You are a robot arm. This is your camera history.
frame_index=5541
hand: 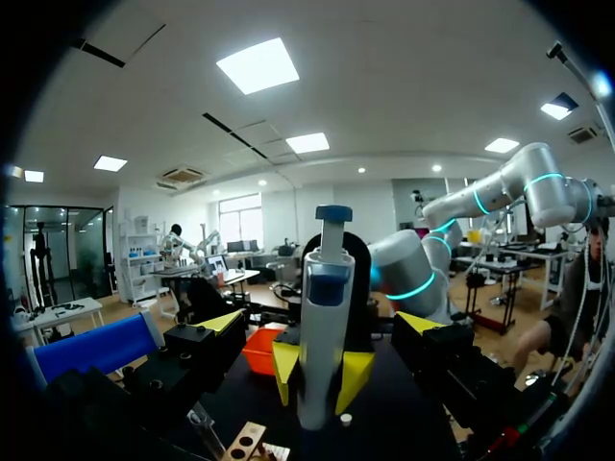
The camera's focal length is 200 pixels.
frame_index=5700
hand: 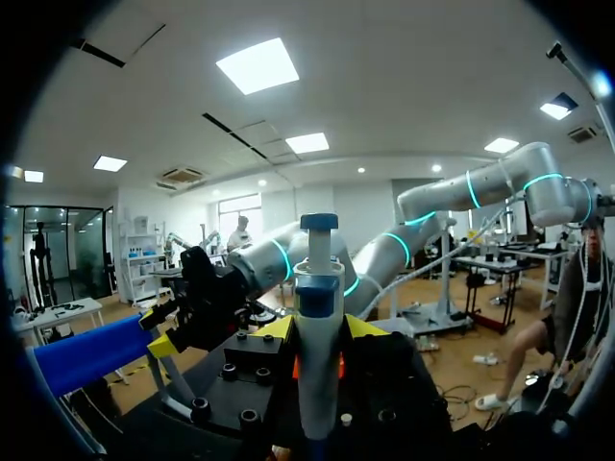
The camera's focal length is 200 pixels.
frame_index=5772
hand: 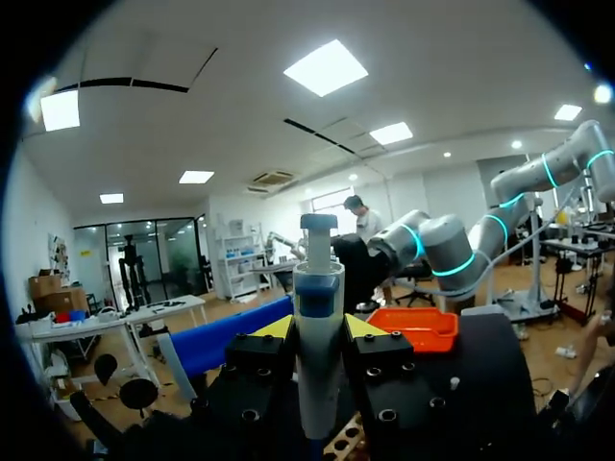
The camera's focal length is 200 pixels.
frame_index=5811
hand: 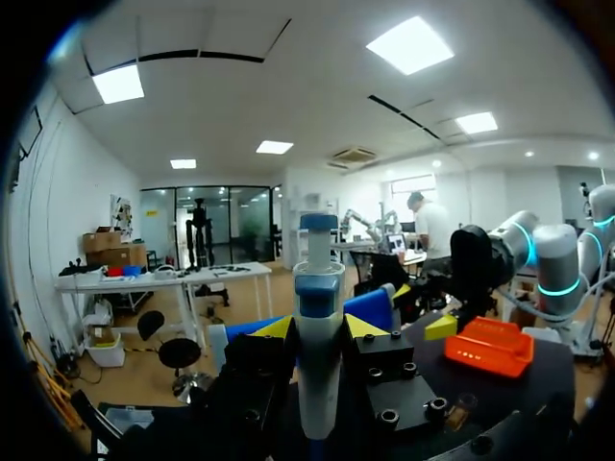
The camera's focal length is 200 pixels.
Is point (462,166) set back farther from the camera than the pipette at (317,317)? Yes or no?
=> Yes
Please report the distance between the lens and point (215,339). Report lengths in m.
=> 0.19
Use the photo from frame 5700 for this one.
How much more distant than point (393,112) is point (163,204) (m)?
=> 1.89
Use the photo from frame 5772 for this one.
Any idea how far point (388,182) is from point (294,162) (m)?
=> 2.74
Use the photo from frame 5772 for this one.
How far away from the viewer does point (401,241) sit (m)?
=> 0.40
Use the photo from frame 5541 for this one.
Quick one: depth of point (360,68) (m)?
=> 1.34
